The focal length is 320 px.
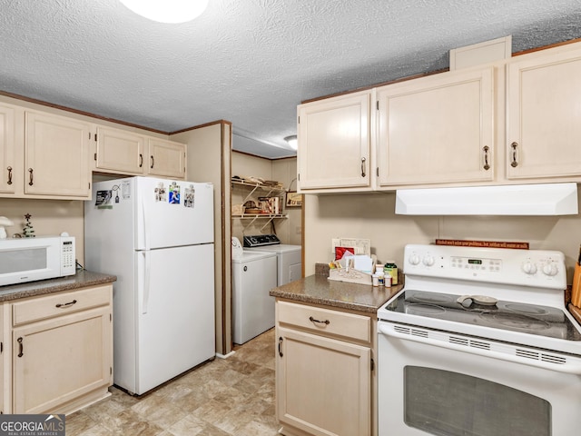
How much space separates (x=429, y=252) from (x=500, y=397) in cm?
79

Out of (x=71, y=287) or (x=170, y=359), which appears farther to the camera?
(x=170, y=359)

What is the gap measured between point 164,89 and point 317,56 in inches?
44.4

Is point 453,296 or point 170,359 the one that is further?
point 170,359

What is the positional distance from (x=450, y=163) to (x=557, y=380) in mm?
1049

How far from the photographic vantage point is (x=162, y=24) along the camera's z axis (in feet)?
4.94

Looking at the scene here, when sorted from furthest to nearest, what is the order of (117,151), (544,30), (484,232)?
(117,151) → (484,232) → (544,30)

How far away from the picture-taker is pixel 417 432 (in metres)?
1.51

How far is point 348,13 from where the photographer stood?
1.45 metres

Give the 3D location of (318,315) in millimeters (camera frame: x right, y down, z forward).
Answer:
(152, 534, 1758)

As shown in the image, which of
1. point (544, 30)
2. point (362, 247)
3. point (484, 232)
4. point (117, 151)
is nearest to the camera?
point (544, 30)

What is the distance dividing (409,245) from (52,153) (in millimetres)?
2543

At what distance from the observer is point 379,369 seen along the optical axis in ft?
5.20

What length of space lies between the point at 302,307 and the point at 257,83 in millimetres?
1496

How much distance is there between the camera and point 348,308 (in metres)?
1.66

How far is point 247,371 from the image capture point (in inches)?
109

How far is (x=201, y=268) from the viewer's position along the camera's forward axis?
2.85 meters

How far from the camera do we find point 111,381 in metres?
2.39

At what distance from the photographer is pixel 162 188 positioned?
2.49 metres

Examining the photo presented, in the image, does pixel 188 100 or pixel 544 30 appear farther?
pixel 188 100

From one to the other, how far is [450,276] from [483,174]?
59 centimetres

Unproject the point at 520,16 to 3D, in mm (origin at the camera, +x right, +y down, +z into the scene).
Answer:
(1049, -917, 1465)

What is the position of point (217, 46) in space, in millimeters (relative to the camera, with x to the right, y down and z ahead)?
(-389, -910, 1709)
